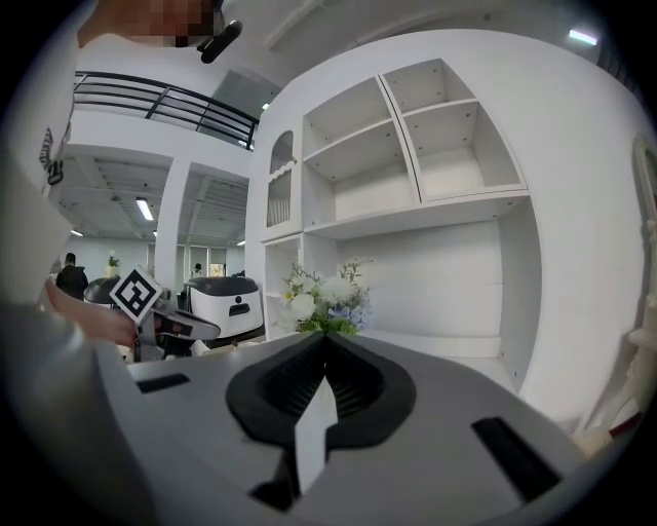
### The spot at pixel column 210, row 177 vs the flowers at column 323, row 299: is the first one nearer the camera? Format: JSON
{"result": false}

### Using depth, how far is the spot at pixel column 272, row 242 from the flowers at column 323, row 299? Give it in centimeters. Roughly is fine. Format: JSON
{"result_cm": 52}

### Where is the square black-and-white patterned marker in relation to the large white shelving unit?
The patterned marker is to the left of the white shelving unit.

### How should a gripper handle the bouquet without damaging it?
Grip it gently and low on the stems, keeping clear of the delicate petals.

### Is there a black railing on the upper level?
Yes, there is.

